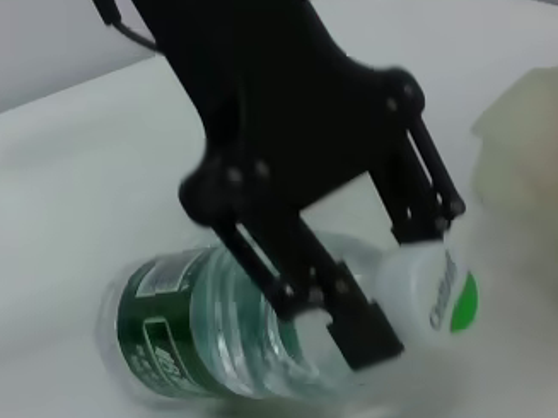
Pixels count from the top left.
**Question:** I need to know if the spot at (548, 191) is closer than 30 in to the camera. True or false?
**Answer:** True

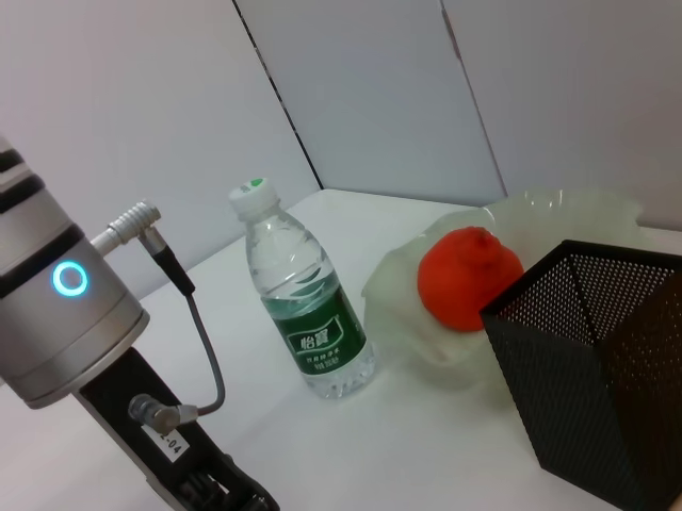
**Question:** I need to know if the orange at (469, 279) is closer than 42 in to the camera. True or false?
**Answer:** True

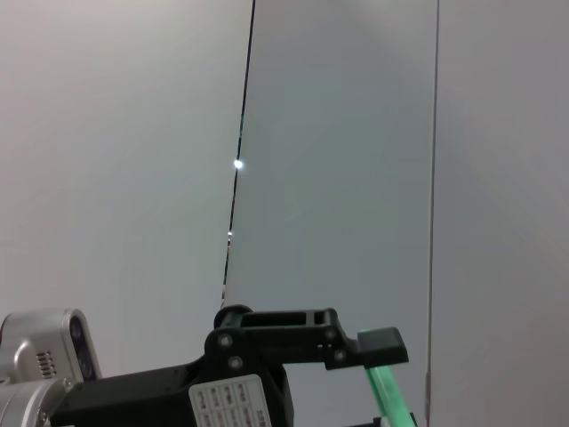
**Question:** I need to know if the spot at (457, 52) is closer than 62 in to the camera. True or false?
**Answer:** True

